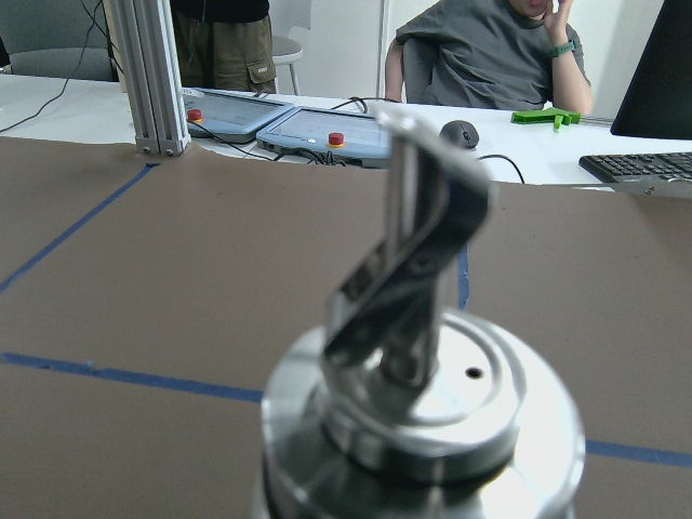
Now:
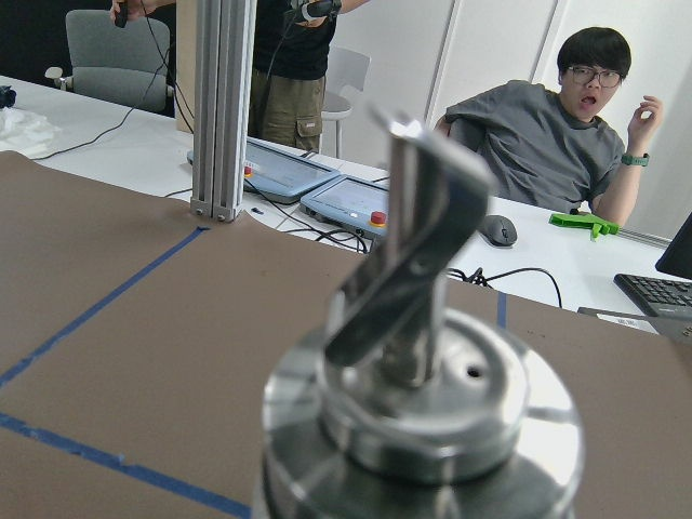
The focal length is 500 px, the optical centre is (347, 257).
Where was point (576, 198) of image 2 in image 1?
[537, 100]
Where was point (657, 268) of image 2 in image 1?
[613, 132]
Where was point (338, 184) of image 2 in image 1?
[294, 116]
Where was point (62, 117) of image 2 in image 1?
[1, 97]
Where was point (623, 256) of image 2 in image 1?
[587, 141]
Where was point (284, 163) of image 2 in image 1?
[236, 105]
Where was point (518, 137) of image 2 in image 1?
[471, 48]
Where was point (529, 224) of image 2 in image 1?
[491, 126]
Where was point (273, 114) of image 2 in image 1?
[221, 63]
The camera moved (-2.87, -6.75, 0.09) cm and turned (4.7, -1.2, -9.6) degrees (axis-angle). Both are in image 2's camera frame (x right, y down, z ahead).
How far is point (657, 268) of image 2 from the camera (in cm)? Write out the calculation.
In image 1: (613, 132)
Lens distortion: small
Corrected for the turn = (613, 132) rotated by (-4.7, 1.2, 9.6) degrees = (637, 220)
Shift in y = 220 − 268 = -48 px
Pixels from centre = 220 − 257 = -37 px
Depth = (focal length × move down − pixels from centre × move ahead) / shift = (500 × (-6.75) − (-37) × 0.09) / (-48) = (-3375 − (-3.33)) / (-48) = -3371.67 / (-48) = 70.2 cm
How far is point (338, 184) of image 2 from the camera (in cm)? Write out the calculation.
In image 1: (294, 116)
Lens distortion: small
Corrected for the turn = (294, 116) rotated by (-4.7, 1.2, 9.6) degrees = (326, 154)
Shift in y = 154 − 184 = -30 px
Pixels from centre = 154 − 257 = -103 px
Depth = (focal length × move down − pixels from centre × move ahead) / shift = (500 × (-6.75) − (-103) × 0.09) / (-30) = (-3375 − (-9.27)) / (-30) = -3365.73 / (-30) = 112.2 cm
